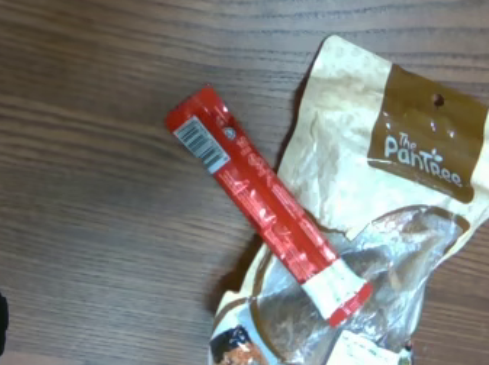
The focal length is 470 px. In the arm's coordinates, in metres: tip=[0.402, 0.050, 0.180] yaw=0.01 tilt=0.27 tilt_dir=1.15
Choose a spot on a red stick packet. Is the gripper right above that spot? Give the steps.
Red stick packet: at (200, 123)
Spot straight below the gripper: (212, 135)
Gap right in the image: about -0.006 m
Gap up in the image: about 0.007 m
Image right, in the arm's axes = (cos(yaw), sin(yaw)) = (cos(0.01), sin(0.01)) = (1.000, 0.010)
Image up, in the arm's axes = (-sin(yaw), cos(yaw)) = (-0.010, 1.000)
Move = gap right * image right + gap up * image up = -0.006 * (1.000, 0.010) + 0.007 * (-0.010, 1.000) = (-0.006, 0.007) m
Goal = tip + move = (0.402, 0.050) + (-0.006, 0.007) = (0.396, 0.057) m
Length of the move = sqrt((-0.006)^2 + 0.007^2) = 0.009 m
Lined up (within 0.02 m)? 0.009 < 0.02, so yes
